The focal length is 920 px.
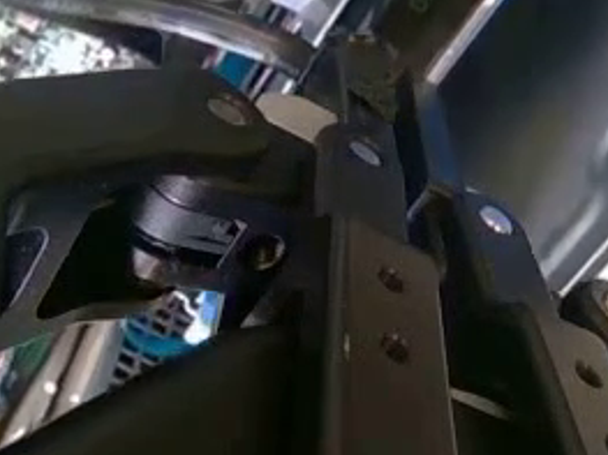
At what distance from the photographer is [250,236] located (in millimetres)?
109

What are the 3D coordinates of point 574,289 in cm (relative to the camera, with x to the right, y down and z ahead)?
(3.5, 0.8, 11.6)

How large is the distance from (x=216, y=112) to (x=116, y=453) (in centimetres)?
4.9

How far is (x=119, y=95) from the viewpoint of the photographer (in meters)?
0.101

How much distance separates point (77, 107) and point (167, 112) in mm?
11

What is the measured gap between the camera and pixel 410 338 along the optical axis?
3.37 inches

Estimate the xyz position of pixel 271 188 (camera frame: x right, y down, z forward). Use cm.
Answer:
(-0.4, -0.5, 11.0)

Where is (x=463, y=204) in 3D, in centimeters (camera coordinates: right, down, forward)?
(2.2, -0.3, 12.6)

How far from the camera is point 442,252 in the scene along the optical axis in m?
0.120

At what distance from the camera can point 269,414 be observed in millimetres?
81

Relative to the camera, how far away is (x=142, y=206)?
0.340 feet

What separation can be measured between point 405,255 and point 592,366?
2.2 centimetres

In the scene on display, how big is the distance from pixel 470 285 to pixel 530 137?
13.4 cm

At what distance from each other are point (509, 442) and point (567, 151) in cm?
14.0

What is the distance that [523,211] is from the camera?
0.721ft

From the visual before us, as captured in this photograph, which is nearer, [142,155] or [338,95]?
[142,155]

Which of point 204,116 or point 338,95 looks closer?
point 204,116

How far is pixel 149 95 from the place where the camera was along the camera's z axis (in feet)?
0.341

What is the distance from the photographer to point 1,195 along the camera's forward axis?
0.263 ft

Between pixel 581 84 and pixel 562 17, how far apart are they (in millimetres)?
35
